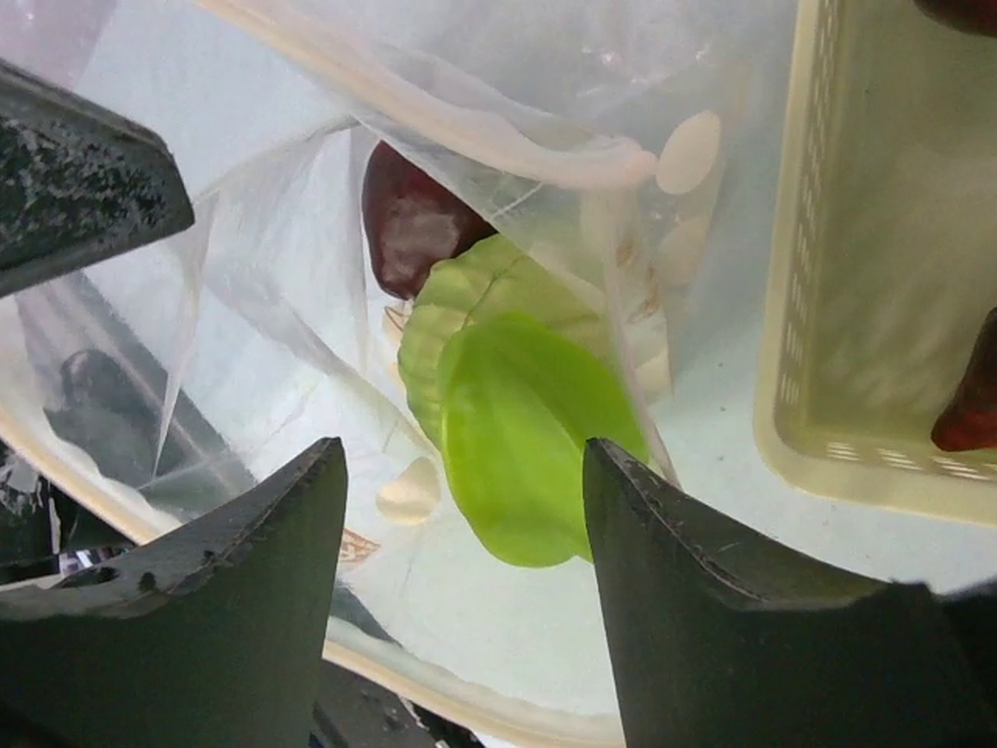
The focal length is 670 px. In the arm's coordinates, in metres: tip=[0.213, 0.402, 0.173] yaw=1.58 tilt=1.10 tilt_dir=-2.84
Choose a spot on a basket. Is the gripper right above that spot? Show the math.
Basket: pixel (949, 195)
Spot straight below the gripper: (541, 456)
Gap right in the image ≈ 0.115 m
Gap up in the image ≈ 0.094 m
Image right, in the arm's axes = (cos(yaw), sin(yaw)) = (cos(1.58), sin(1.58)) = (-0.009, 1.000)
Image up, in the arm's axes = (-sin(yaw), cos(yaw)) = (-1.000, -0.009)
Move = gap right * image right + gap up * image up = 0.115 * (-0.009, 1.000) + 0.094 * (-1.000, -0.009) = (-0.095, 0.114) m
Goal = tip + move = (0.213, 0.402) + (-0.095, 0.114) = (0.118, 0.516) m
Length of the move = sqrt((-0.095)^2 + 0.114^2) = 0.148 m
Lined up (within 0.02 m)? 0.148 >= 0.02, so no
